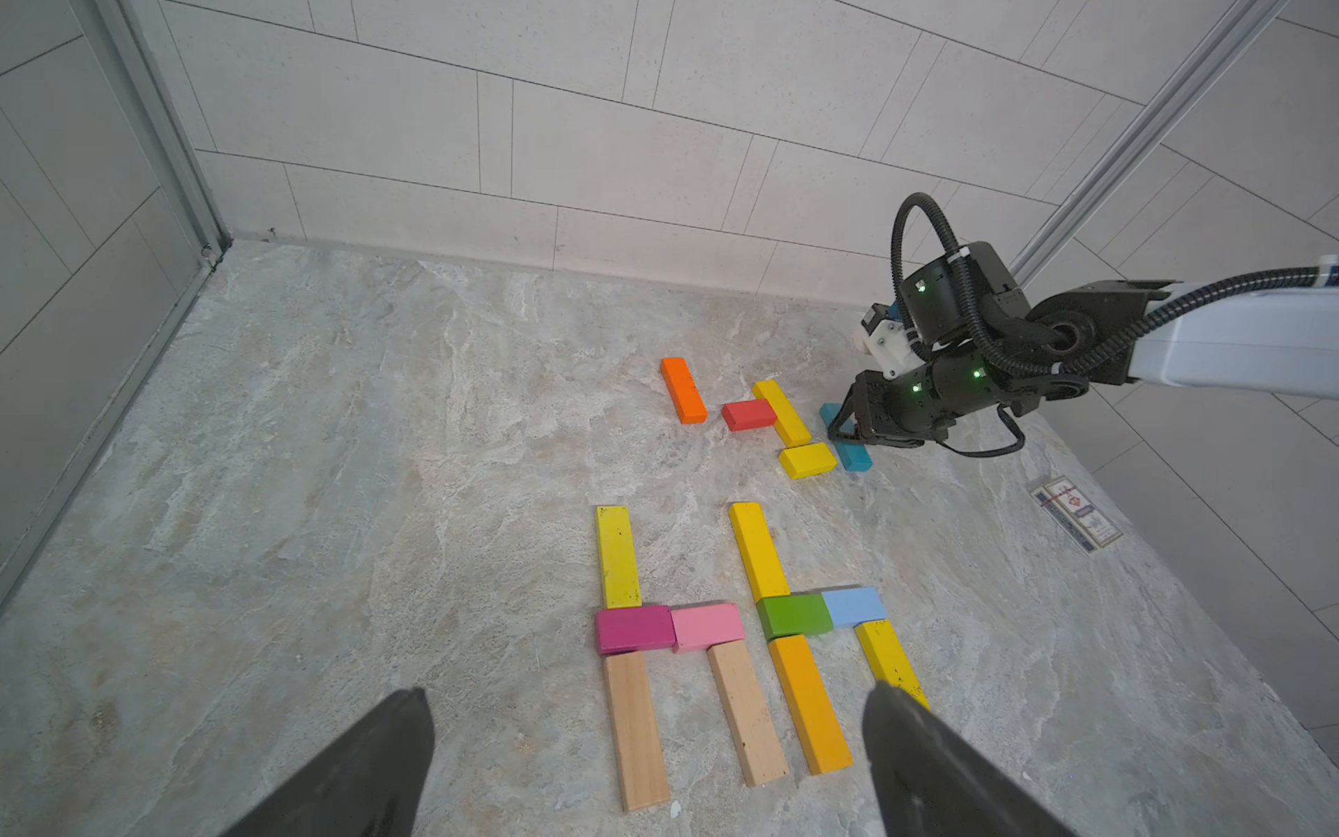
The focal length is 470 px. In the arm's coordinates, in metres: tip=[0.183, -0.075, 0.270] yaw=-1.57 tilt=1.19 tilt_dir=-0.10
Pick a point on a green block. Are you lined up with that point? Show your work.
Green block: pixel (792, 614)
Going straight down, the gripper lands at: (547, 813)
Error right in the picture ≈ 0.187 m
Error up in the picture ≈ 0.128 m
Picture right, in the arm's axes = (cos(yaw), sin(yaw)) = (cos(-1.57), sin(-1.57)) = (0.001, -1.000)
Picture up, in the arm's axes = (-sin(yaw), cos(yaw)) = (1.000, 0.001)
Move = error right × picture right + error up × picture up = 0.187 × (0.001, -1.000) + 0.128 × (1.000, 0.001) = (0.128, -0.187) m
Target = tip + move = (0.183, -0.075) + (0.128, -0.187) = (0.311, -0.262) m
Length of the move = √(0.128² + (-0.187)²) = 0.227 m
Lined up (within 0.02 m)? 0.227 ≥ 0.02, so no
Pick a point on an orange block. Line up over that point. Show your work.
Orange block: pixel (690, 408)
Going straight down, the gripper lands at: (547, 813)
Error right in the picture ≈ 0.108 m
Error up in the picture ≈ 0.334 m
Picture right, in the arm's axes = (cos(yaw), sin(yaw)) = (cos(-1.57), sin(-1.57)) = (0.001, -1.000)
Picture up, in the arm's axes = (-sin(yaw), cos(yaw)) = (1.000, 0.001)
Move = error right × picture right + error up × picture up = 0.108 × (0.001, -1.000) + 0.334 × (1.000, 0.001) = (0.334, -0.108) m
Target = tip + move = (0.183, -0.075) + (0.334, -0.108) = (0.517, -0.183) m
Length of the move = √(0.334² + (-0.108)²) = 0.351 m
Lined up before moving (within 0.02 m)? 0.351 ≥ 0.02, so no
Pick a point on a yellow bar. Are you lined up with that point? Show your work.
Yellow bar: pixel (611, 515)
Going straight down, the gripper lands at: (547, 813)
Error right in the picture ≈ 0.027 m
Error up in the picture ≈ 0.198 m
Picture right, in the arm's axes = (cos(yaw), sin(yaw)) = (cos(-1.57), sin(-1.57)) = (0.001, -1.000)
Picture up, in the arm's axes = (-sin(yaw), cos(yaw)) = (1.000, 0.001)
Move = error right × picture right + error up × picture up = 0.027 × (0.001, -1.000) + 0.198 × (1.000, 0.001) = (0.198, -0.027) m
Target = tip + move = (0.183, -0.075) + (0.198, -0.027) = (0.381, -0.102) m
Length of the move = √(0.198² + (-0.027)²) = 0.200 m
Lined up (within 0.02 m)? 0.200 ≥ 0.02, so no
